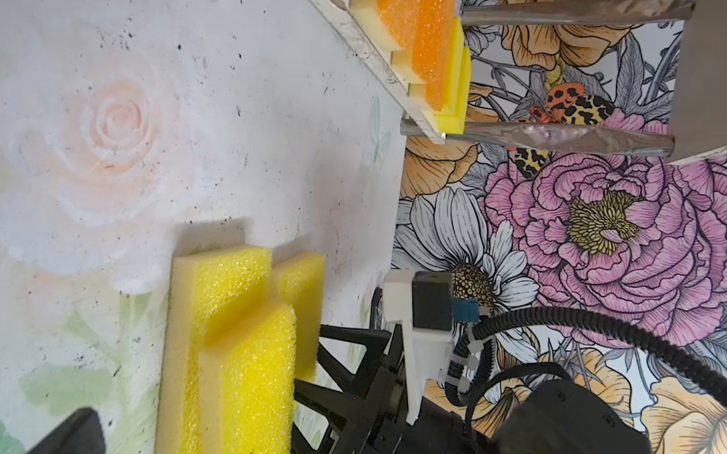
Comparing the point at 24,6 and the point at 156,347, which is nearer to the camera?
the point at 24,6

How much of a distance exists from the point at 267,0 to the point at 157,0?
0.097 metres

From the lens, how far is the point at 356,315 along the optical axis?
556 mm

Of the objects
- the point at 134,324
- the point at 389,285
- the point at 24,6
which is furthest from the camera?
the point at 389,285

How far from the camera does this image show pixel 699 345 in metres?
0.671

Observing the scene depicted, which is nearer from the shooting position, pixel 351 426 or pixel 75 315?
pixel 75 315

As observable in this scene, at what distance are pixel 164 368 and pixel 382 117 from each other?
0.412m

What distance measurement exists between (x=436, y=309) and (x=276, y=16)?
0.212 m

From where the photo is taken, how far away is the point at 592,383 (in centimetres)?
71.5

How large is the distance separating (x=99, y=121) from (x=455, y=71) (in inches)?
15.56

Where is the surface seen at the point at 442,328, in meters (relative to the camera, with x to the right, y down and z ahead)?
(0.049, 0.061, 0.282)

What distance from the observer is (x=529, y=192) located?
0.723 meters

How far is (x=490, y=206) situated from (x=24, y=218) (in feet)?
2.277

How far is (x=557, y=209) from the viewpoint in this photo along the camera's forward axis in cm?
71.3

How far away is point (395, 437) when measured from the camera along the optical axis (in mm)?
274

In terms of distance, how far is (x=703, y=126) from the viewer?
480 millimetres

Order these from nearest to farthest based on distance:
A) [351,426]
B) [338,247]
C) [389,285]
[351,426] → [389,285] → [338,247]

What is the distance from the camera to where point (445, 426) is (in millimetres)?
303

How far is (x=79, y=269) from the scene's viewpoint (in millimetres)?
155

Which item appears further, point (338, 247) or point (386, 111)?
point (386, 111)

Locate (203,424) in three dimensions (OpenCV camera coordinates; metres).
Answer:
(-0.083, 0.094, 0.207)

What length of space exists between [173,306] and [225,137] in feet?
0.309

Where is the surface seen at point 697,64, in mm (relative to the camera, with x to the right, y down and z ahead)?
(377, -177, 517)
